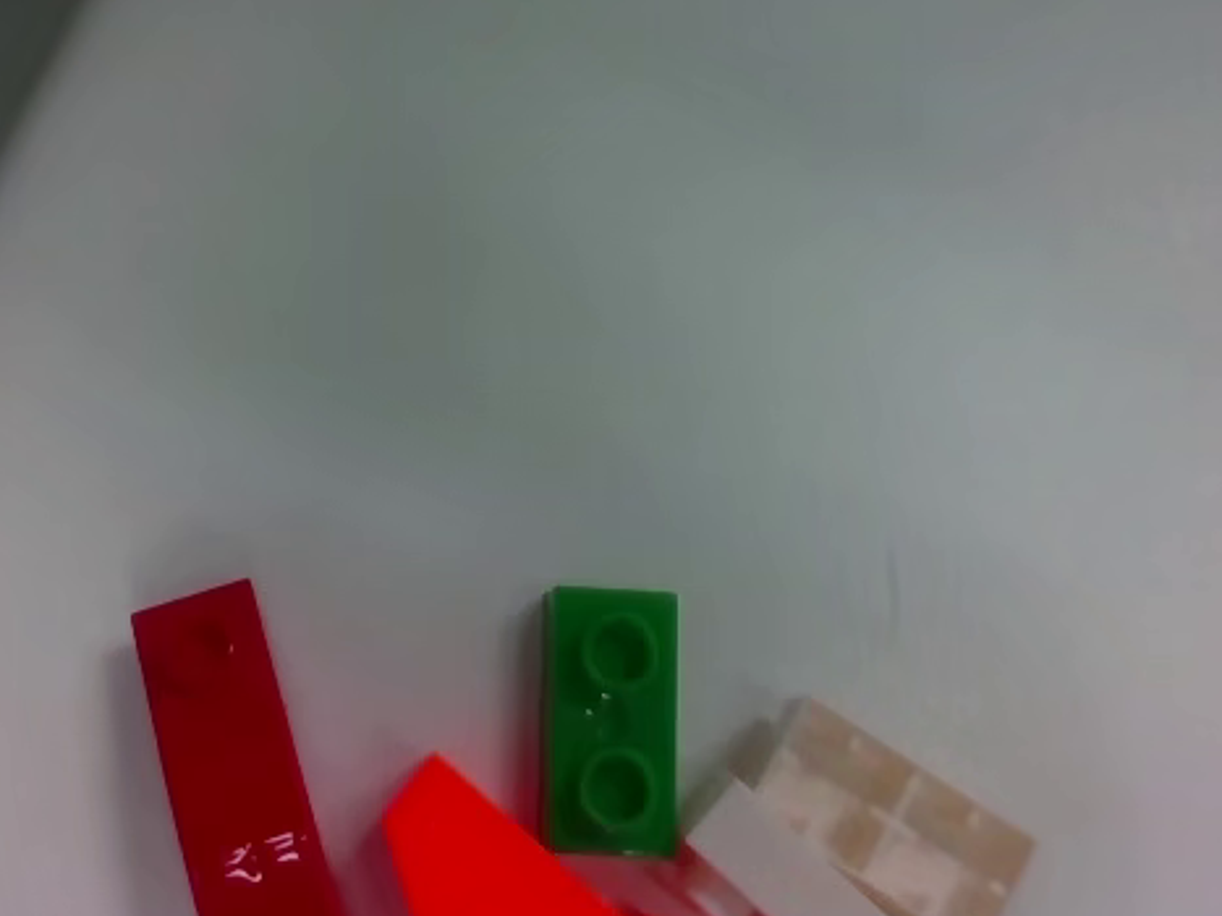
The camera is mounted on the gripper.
1. If a grasp were aimed at the exact centre of this view, on which side of the gripper would the dark red bar be, left or right?
left
2. Would turning the camera right reduce the error in centring the dark red bar?
no
